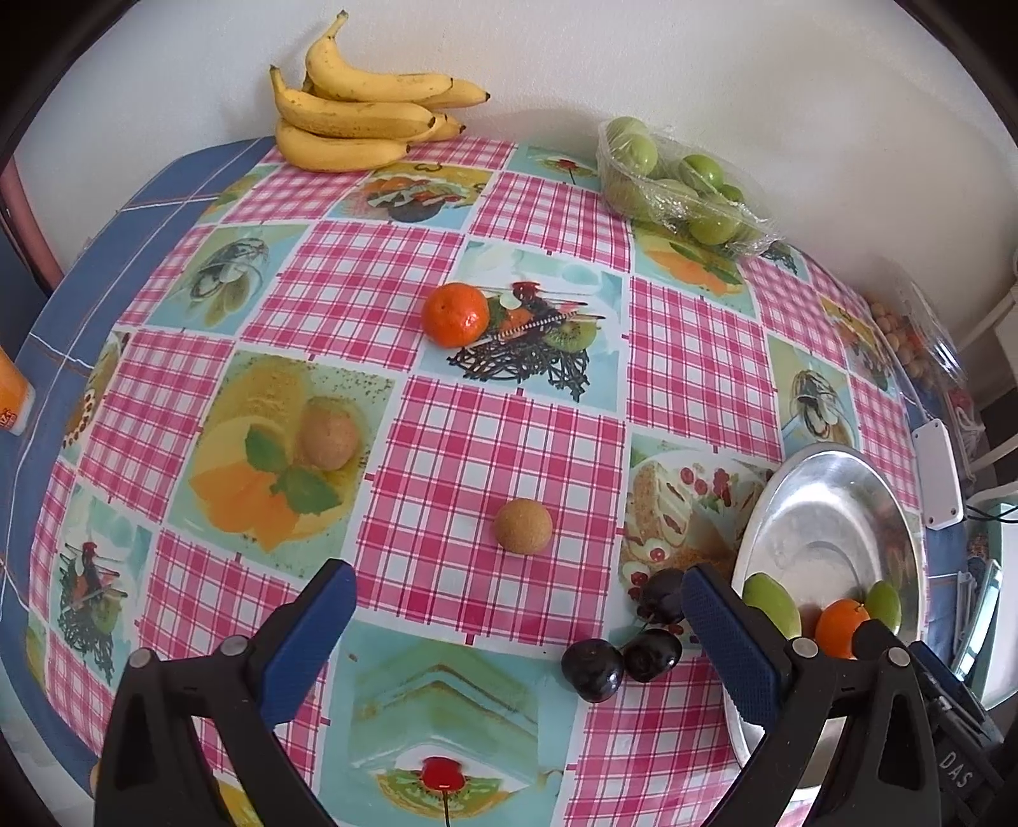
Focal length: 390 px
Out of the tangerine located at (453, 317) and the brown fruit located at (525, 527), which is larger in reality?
The tangerine.

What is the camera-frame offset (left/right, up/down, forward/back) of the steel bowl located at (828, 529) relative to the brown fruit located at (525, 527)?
Right 0.22 m, down 0.02 m, forward 0.04 m.

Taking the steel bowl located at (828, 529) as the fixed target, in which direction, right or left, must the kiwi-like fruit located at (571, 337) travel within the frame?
Right.

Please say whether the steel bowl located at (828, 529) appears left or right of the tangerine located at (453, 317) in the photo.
Right.

